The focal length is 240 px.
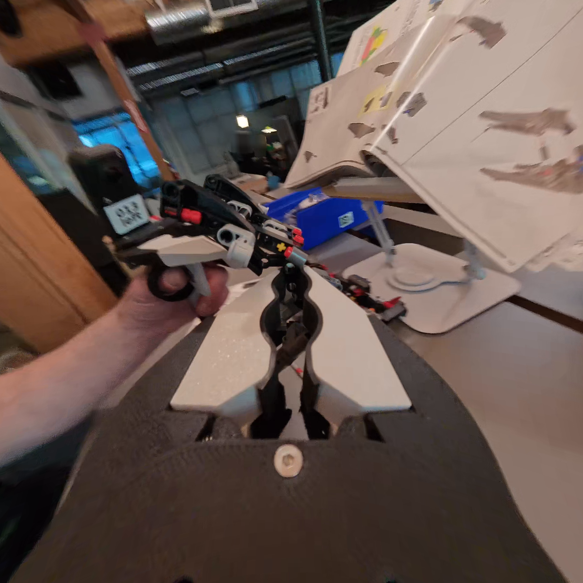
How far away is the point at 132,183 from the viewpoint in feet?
0.826

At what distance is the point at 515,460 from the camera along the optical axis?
19.5cm

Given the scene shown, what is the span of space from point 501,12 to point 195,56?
6310 millimetres

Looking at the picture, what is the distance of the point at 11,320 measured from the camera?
617 millimetres

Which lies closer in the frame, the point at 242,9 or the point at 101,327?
the point at 101,327

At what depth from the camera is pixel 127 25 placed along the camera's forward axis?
3631 mm

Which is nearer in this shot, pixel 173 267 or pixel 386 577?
pixel 386 577

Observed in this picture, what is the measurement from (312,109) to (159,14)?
4756mm

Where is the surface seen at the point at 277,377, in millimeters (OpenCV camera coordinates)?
(-18, 114, 324)

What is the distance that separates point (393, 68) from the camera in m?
0.315

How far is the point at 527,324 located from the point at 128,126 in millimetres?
6769

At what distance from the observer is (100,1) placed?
345.7 cm

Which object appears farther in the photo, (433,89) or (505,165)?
(433,89)

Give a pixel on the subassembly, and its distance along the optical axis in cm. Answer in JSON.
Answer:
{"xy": [227, 227], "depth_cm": 11.9}

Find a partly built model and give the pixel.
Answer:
(372, 296)

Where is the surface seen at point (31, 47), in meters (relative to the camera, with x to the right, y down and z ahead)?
(-3.664, -3.438, 3.446)

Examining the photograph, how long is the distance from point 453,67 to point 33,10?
5.954m

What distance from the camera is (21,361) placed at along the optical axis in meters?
1.949

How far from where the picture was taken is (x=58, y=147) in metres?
3.962

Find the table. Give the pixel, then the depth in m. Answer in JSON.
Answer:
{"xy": [489, 378], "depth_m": 0.252}
